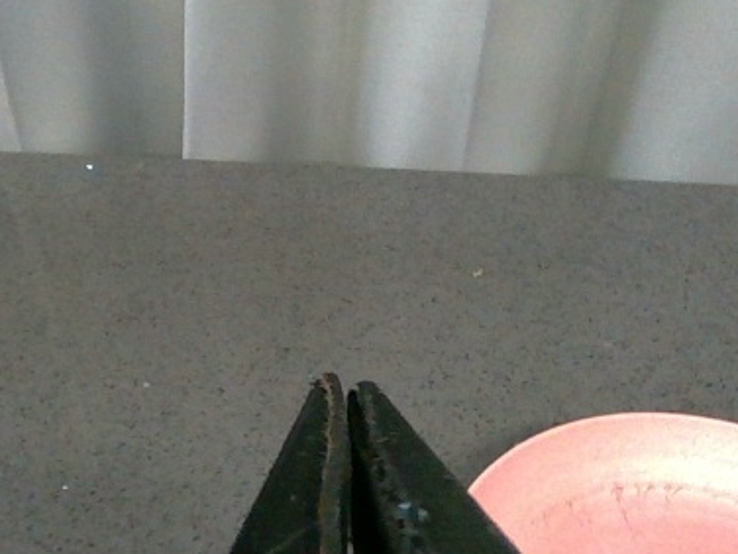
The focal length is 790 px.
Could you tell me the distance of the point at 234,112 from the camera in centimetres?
55.8

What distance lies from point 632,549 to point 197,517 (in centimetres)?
17.9

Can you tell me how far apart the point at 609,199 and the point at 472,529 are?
0.546 metres

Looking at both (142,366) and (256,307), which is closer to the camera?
(142,366)

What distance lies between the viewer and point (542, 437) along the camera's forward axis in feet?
1.140

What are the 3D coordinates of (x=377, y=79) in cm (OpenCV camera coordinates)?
(0.5, -13.9, 55.4)

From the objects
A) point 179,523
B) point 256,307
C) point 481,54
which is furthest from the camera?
point 481,54

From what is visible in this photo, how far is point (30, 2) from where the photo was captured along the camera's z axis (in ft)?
1.632

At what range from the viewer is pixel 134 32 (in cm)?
53.7

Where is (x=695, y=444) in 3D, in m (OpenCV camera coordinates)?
(0.141, 0.073, 0.366)

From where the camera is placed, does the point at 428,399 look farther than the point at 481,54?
No

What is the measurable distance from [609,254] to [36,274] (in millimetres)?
365

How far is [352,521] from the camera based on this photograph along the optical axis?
0.089 m

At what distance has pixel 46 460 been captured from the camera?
35.0cm

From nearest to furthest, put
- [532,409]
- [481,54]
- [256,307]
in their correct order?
1. [532,409]
2. [256,307]
3. [481,54]

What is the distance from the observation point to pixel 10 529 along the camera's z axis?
12.56 inches

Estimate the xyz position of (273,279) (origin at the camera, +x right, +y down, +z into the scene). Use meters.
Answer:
(-0.059, 0.002, 0.479)

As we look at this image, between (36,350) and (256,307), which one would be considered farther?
(256,307)

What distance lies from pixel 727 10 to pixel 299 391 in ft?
1.194

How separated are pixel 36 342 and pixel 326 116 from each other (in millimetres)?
273

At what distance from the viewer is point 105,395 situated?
38.7cm

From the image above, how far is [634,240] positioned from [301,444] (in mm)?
495

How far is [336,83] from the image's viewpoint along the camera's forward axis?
56.6cm
